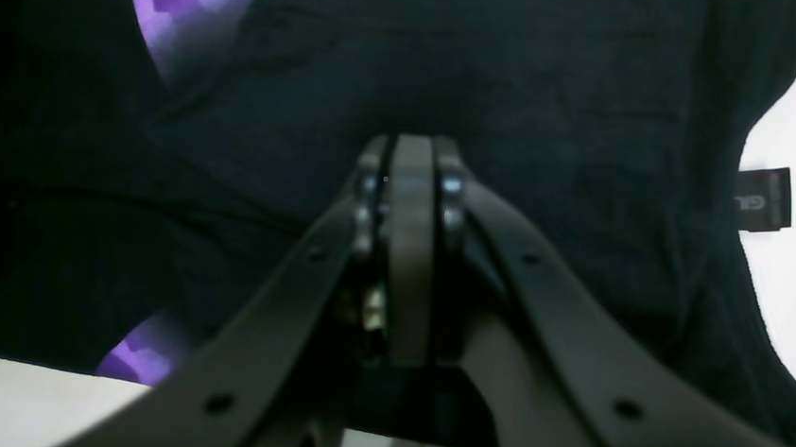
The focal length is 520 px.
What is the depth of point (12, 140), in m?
0.23
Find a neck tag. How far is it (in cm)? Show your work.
Pixel: (762, 199)
Edges: (762, 169), (764, 231)
Apparent span = √((764 - 762)² + (231 - 169)²) = 62 px
Physical span ≈ 2.2 cm
Depth = focal length · physical span / apparent span = 520 · 2.2 / 62 = 18.5 cm
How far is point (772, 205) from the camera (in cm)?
17.8
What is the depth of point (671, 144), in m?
0.18
